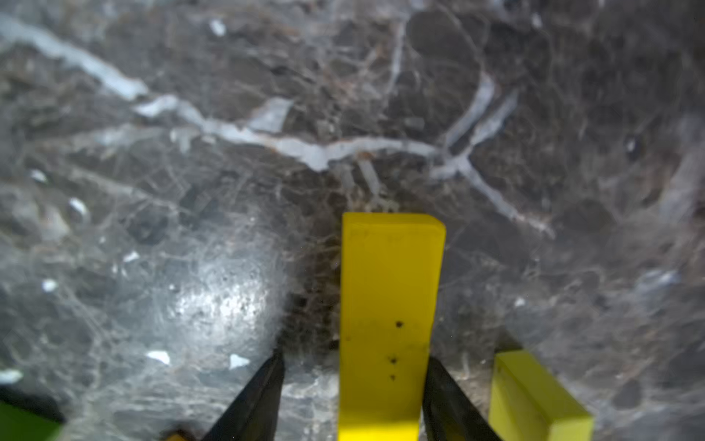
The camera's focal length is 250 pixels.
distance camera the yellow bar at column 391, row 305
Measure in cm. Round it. Around 7cm.
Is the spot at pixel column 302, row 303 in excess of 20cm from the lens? no
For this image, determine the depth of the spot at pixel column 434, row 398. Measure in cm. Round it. Roughly 8cm from the viewpoint.
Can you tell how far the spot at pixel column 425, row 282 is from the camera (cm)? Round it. It's 7cm away.
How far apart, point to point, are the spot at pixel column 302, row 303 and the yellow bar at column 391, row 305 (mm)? I'd say 34mm.
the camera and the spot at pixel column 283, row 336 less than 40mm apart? no
